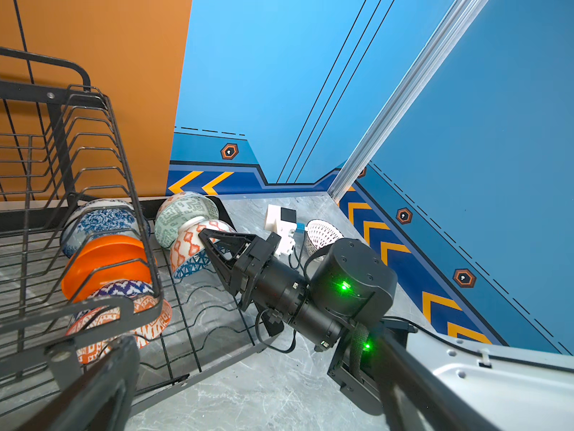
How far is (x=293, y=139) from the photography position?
647 millimetres

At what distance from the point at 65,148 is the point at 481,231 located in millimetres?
824

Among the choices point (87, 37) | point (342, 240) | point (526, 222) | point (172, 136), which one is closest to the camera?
point (342, 240)

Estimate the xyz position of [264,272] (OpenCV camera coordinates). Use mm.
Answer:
(-29, 63, 287)

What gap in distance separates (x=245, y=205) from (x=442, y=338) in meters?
0.476

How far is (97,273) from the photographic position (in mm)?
281

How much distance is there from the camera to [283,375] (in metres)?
0.399

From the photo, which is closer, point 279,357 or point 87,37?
point 87,37

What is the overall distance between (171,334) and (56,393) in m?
0.135

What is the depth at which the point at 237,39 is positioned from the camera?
40.6 cm

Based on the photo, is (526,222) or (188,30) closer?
(188,30)

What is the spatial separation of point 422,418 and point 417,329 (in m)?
0.207

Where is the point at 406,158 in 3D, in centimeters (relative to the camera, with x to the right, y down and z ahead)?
(33.6, -15.2, 73.9)

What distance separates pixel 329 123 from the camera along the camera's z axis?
675 millimetres

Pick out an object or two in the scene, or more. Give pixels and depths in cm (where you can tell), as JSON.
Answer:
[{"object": "plain orange bowl", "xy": [104, 262], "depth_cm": 28.7}, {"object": "pale green bowl", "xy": [183, 217]}, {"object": "white bowl", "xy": [188, 243], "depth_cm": 31.8}, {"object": "blue-white floral bowl", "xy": [100, 219], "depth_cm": 30.9}, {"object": "orange-white geometric bowl", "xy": [146, 330]}]

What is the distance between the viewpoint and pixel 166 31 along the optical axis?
0.343 metres

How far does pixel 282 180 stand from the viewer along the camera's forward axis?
74.5 cm

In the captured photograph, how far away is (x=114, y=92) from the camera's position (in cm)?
35.9
